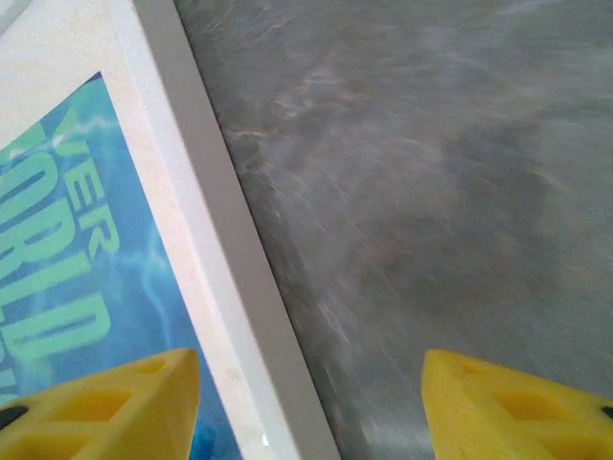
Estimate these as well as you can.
Q: Of pixel (64, 198) and pixel (279, 356), which sits deeper in the scene?
A: Pixel (64, 198).
Q: Which lies at the greater depth: pixel (117, 93) or pixel (259, 87)?
A: Pixel (117, 93).
Q: Looking at this photo, what's the depth of pixel (332, 403)?
A: 0.16 m.
Q: Check whether the distance from the camera to pixel (540, 320) is below 0.3 m.
A: Yes.
